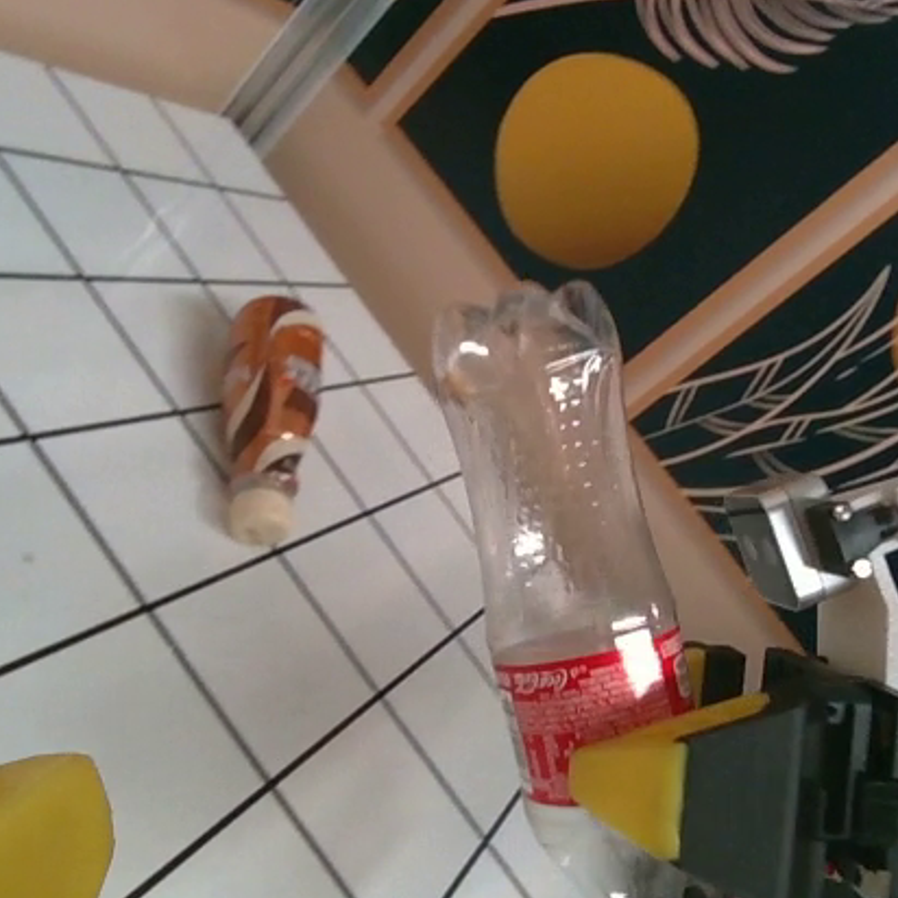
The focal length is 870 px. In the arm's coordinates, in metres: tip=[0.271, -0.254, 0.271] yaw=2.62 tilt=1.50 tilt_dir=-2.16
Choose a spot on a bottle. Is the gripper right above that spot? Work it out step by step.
Bottle: pixel (578, 602)
Where the gripper would land: below the picture
Error right in the picture ≈ 0.078 m
Error up in the picture ≈ 0.147 m
Picture right, in the arm's axes = (cos(yaw), sin(yaw)) = (cos(2.62), sin(2.62)) = (-0.867, 0.498)
Picture up, in the arm's axes = (-sin(yaw), cos(yaw)) = (-0.498, -0.867)
Move = error right * picture right + error up * picture up = 0.078 * (-0.867, 0.498) + 0.147 * (-0.498, -0.867) = (-0.141, -0.089) m
Goal = tip + move = (0.271, -0.254) + (-0.141, -0.089) = (0.130, -0.343) m
Distance to move = sqrt((-0.141)^2 + (-0.089)^2) = 0.167 m
Lined up (within 0.02 m)? 0.167 >= 0.02, so no
